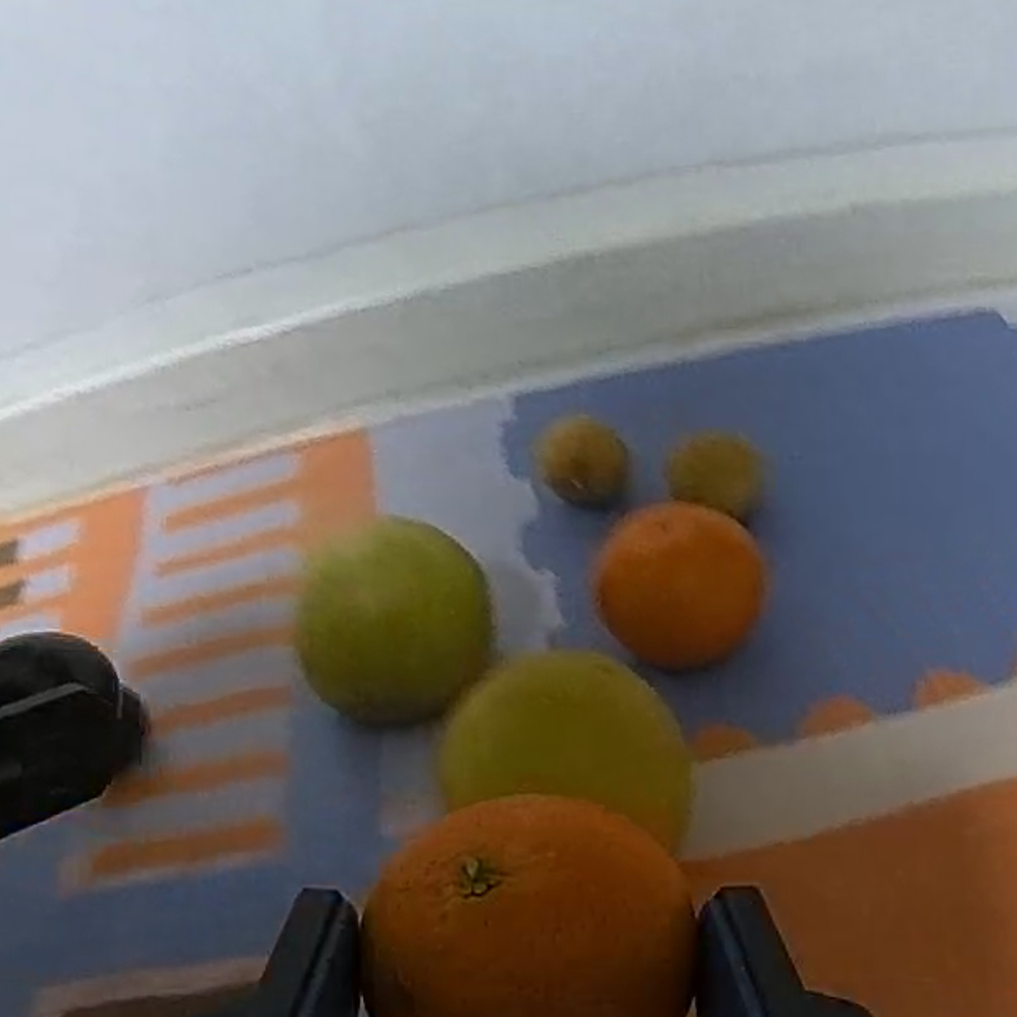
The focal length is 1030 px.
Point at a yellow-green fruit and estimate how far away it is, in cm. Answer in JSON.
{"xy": [553, 722], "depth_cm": 17.8}
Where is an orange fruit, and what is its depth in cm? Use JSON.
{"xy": [525, 931], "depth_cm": 10.4}
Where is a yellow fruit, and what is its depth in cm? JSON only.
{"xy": [579, 460], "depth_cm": 28.8}
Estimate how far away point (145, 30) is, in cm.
28.6
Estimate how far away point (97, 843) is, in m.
0.235
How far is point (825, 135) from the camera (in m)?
0.342
